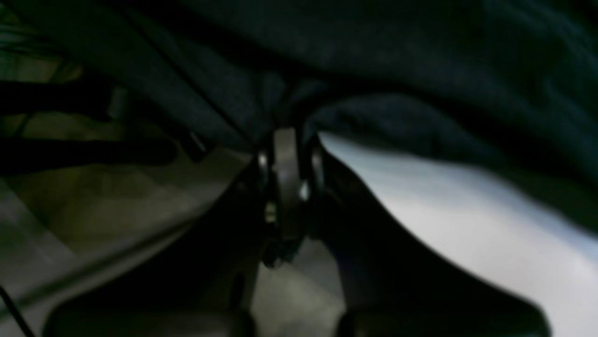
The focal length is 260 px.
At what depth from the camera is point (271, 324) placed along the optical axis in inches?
38.15

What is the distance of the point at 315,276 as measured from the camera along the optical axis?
3.018 ft

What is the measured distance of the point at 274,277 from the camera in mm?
953
